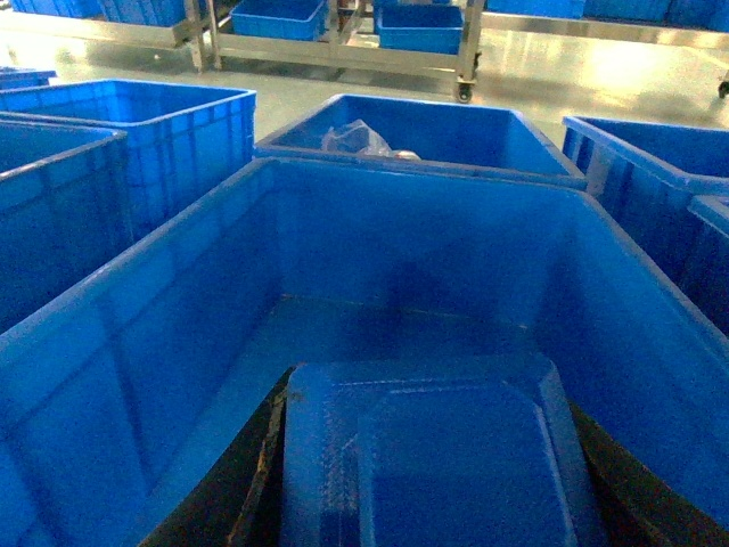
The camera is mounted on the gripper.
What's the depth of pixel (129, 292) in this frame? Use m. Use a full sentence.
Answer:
The depth of pixel (129, 292) is 0.250 m.
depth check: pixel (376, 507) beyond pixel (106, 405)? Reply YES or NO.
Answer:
NO
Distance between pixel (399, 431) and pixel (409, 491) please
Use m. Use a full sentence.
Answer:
The 3D distance between pixel (399, 431) and pixel (409, 491) comes to 0.008 m.
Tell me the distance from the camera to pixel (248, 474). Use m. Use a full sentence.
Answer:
The camera is separated from pixel (248, 474) by 0.065 m.
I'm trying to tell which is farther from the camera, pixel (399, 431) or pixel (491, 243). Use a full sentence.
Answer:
Of pixel (399, 431) and pixel (491, 243), the camera is farther from pixel (491, 243).
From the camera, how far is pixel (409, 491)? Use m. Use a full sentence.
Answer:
The scene depth at pixel (409, 491) is 0.064 m.
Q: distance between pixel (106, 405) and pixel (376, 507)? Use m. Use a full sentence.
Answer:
From pixel (106, 405) to pixel (376, 507) it is 0.229 m.
